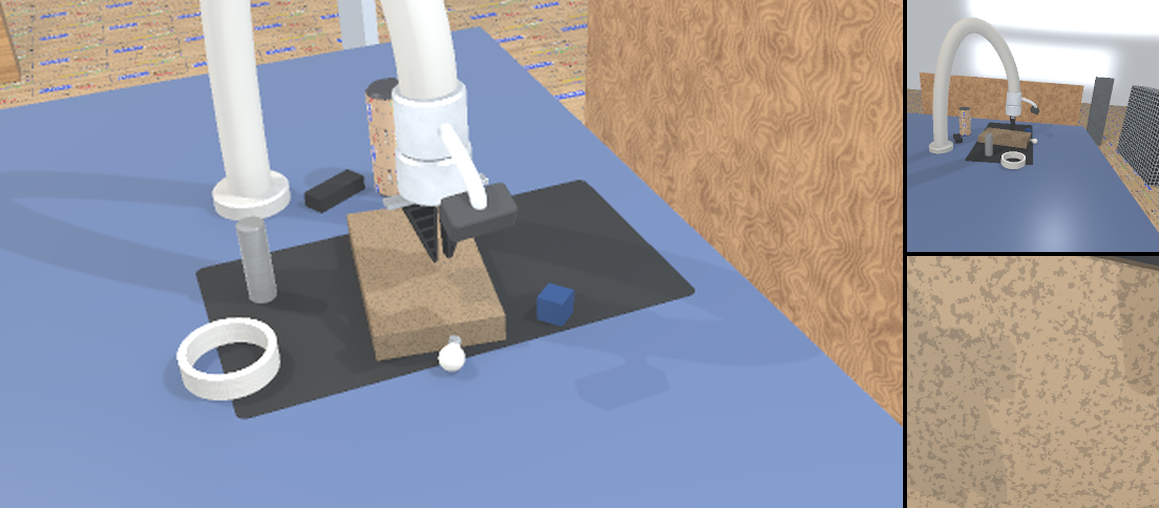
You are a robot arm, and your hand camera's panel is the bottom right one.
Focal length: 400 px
the spot at (990, 267)-to-spot at (1021, 450) depth gap: 2.2cm
the box at (1065, 411) z distance from camera: 12.4cm
the spot at (946, 464) camera depth: 12.9cm
distance camera to the spot at (1048, 351): 11.6cm
range to the spot at (1075, 359): 11.8cm
extra camera distance the spot at (1065, 492) compared to the spot at (1150, 269): 2.6cm
